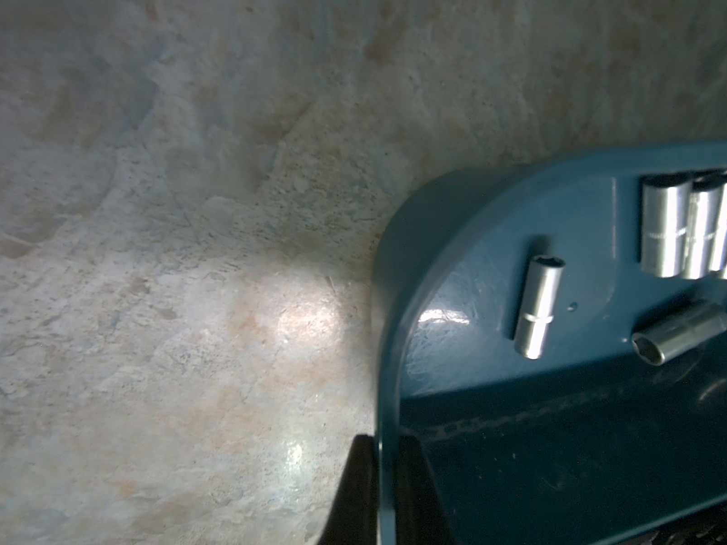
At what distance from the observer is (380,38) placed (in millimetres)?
102

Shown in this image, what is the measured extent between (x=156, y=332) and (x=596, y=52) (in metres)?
0.203

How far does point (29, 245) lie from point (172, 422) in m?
0.084

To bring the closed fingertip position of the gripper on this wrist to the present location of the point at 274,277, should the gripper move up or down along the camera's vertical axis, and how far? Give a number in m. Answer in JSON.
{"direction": "up", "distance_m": 0.050}

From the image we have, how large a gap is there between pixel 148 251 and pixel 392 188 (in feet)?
0.301

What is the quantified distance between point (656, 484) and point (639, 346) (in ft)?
0.220

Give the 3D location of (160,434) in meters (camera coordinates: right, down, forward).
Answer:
(-0.092, 0.070, 0.147)

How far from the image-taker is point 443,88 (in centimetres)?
11.1

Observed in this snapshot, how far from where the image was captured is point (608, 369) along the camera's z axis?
175 millimetres

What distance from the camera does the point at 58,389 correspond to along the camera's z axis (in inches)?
5.14

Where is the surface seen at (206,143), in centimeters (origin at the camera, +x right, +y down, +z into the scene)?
(-5.2, -4.0, 10.7)

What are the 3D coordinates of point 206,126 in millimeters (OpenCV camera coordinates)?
(-50, -45, 105)

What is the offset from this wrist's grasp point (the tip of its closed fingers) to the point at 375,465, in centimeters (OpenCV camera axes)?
(-0.4, -0.2, -1.1)

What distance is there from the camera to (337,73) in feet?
0.343

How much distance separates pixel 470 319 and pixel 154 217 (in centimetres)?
13.5

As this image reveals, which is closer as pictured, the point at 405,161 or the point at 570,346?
the point at 405,161

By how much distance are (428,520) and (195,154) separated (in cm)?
11.8

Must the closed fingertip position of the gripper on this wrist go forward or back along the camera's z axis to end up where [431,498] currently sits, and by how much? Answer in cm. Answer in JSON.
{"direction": "back", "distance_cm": 2.8}

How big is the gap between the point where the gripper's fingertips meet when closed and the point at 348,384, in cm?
6.2

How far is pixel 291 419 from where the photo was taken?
0.514 ft

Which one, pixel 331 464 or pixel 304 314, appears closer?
pixel 304 314

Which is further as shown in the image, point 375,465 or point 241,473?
point 241,473

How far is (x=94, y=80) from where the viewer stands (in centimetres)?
9.6

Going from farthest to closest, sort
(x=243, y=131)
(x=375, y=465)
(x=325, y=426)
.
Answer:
1. (x=325, y=426)
2. (x=243, y=131)
3. (x=375, y=465)

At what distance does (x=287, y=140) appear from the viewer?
11.0cm

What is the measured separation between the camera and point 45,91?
3.77 inches

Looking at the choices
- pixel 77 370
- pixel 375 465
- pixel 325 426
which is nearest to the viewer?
pixel 375 465
